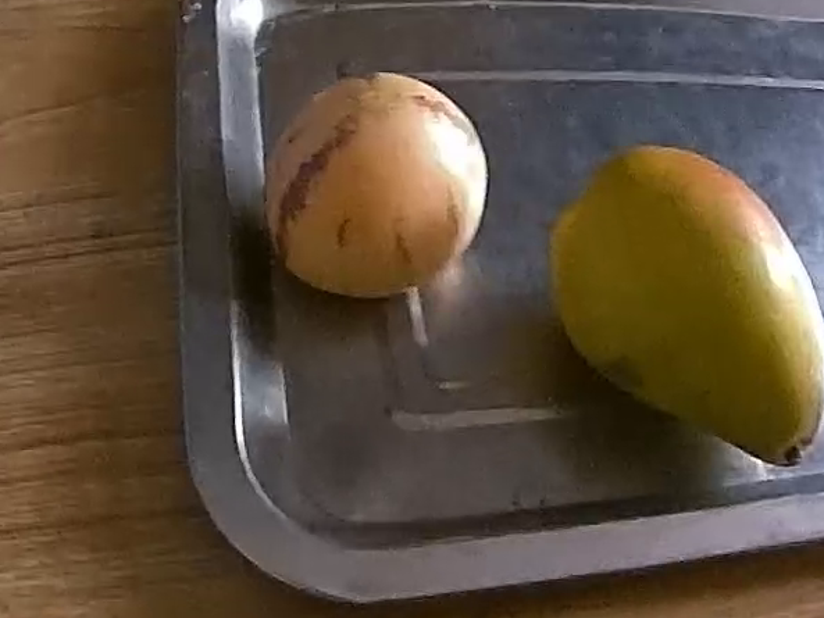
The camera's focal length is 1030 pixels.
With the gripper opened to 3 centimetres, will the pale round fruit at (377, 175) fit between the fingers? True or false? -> false
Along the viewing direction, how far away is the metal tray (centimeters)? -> ~22.4 centimetres
